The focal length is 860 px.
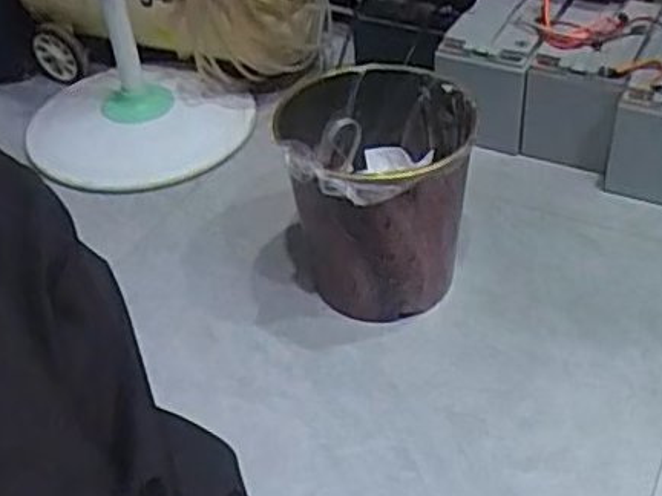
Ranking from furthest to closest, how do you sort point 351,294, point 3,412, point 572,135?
1. point 572,135
2. point 351,294
3. point 3,412

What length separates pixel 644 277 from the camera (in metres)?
1.170

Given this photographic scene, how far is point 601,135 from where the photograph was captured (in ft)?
4.221

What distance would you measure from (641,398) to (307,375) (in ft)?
1.363

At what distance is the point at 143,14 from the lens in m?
1.571

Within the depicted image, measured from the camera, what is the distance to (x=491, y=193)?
135.2 centimetres

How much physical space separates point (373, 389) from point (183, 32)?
771 mm

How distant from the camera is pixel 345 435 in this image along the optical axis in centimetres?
101.4

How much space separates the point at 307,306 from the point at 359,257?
163 millimetres

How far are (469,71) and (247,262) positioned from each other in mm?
473

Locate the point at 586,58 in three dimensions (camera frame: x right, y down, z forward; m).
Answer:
(0.381, -0.283, 1.279)

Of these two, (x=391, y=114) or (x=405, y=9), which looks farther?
(x=405, y=9)

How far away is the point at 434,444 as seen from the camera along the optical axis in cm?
98.9

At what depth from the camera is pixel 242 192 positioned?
4.564ft

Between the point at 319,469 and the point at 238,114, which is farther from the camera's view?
the point at 238,114

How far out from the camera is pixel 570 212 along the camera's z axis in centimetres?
132.8

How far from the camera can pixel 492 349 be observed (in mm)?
1105

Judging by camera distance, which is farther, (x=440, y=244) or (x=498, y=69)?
(x=498, y=69)

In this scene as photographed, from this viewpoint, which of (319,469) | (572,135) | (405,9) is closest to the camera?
(319,469)

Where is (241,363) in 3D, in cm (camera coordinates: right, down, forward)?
(-11.5, 14.9, 111.0)

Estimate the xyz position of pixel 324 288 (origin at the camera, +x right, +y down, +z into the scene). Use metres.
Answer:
(-0.009, 0.056, 1.180)

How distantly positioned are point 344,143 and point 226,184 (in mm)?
300

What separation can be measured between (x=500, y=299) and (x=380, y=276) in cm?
19.7
